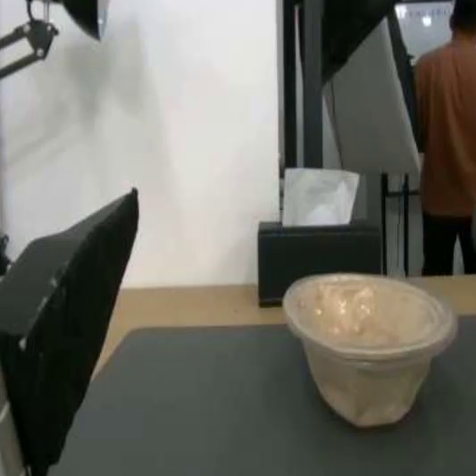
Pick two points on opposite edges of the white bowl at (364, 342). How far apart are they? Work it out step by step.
Actual span ~ 14.7 cm
Edge pixels: (286, 293), (424, 379)
Span in the image = sqrt((424 - 286)**2 + (379 - 293)**2) = 163 px
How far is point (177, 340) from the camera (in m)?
0.554
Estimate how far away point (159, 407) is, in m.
0.403
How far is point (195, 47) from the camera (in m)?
0.821
